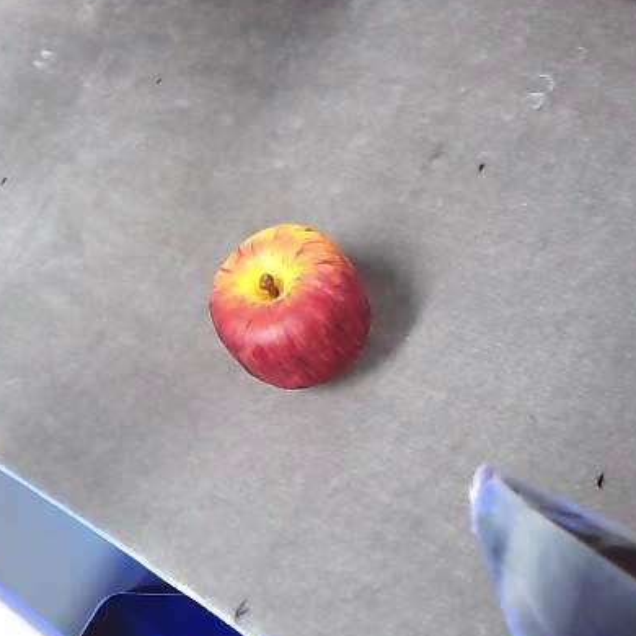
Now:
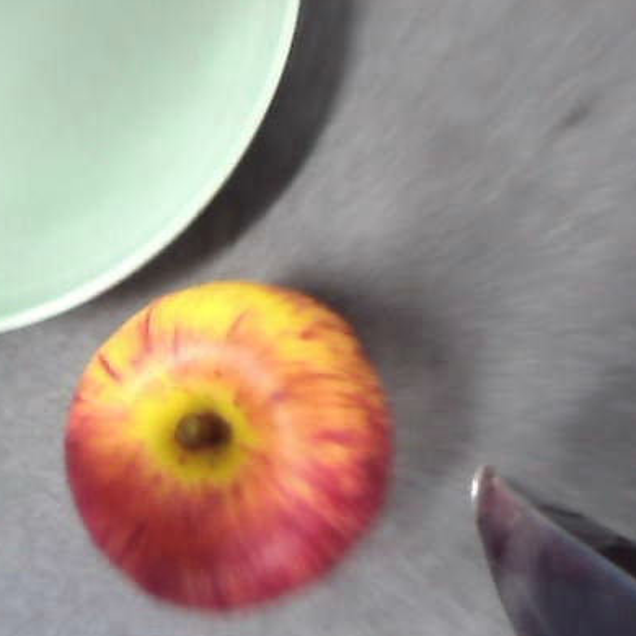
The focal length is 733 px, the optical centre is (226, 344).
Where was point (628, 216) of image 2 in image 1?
[471, 190]
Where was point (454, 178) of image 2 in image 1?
[381, 196]
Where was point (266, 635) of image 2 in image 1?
[331, 436]
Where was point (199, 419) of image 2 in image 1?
[267, 278]
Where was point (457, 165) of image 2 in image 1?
[382, 191]
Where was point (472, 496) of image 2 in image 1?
[425, 336]
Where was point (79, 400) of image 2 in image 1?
[212, 291]
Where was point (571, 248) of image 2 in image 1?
[446, 211]
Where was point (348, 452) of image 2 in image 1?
[333, 270]
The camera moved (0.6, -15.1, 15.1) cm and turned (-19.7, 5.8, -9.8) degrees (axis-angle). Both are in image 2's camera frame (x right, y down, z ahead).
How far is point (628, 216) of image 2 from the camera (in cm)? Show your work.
In image 1: (471, 190)
Lens distortion: small
Corrected for the turn = (471, 190) rotated by (19.7, -5.8, 9.8) degrees = (465, -49)
Parallax in y = -49 - 216 = -265 px
Pixels from centre = -49 - 344 = -393 px
Depth = (focal length * move down - pixels from centre * move ahead) / parallax = (733 * (-15.1) - (-393) * 15.1) / (-265) = (-11068.3 - (-5934.3)) / (-265) = -5134 / (-265) = 19.4 cm
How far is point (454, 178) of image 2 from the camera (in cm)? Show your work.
In image 1: (381, 196)
Lens distortion: small
Corrected for the turn = (381, 196) rotated by (19.7, -5.8, 9.8) degrees = (369, -63)
Parallax in y = -63 - 178 = -241 px
Pixels from centre = -63 - 344 = -407 px
Depth = (focal length * move down - pixels from centre * move ahead) / parallax = (733 * (-15.1) - (-407) * 15.1) / (-241) = (-11068.3 - (-6145.7)) / (-241) = -4922.6 / (-241) = 20.4 cm
